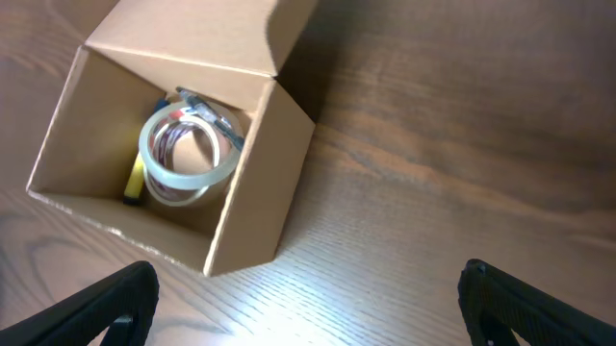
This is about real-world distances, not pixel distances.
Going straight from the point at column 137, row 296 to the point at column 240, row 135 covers 22.2 centimetres.
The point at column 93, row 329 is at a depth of 7.0 centimetres.
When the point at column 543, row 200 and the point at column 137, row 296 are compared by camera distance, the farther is the point at column 543, row 200.
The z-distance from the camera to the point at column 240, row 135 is 29.7 centimetres.
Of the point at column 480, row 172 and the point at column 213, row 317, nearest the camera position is the point at column 480, row 172.
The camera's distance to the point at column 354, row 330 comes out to 25.3 centimetres.
